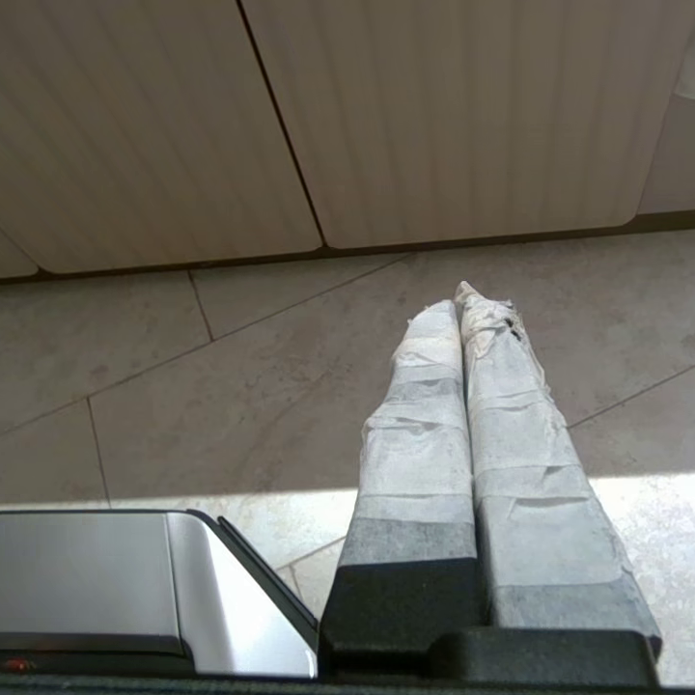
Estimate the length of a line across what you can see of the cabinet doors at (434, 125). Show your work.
Actual span: about 41.5 cm
Edge pixels: (286, 125), (661, 125)
Span in pixels = 661 - 286 = 375 px
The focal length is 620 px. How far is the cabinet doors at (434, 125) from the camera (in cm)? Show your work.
Distance = focal length * actual span / span in pixels = 620 * 41.5 / 375 = 68.6 cm
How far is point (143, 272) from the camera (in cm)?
95.5
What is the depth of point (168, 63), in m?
0.61
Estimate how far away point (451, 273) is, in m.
0.90
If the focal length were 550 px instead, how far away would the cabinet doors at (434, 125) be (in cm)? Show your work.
Distance = focal length * actual span / span in pixels = 550 * 41.5 / 375 = 60.9 cm
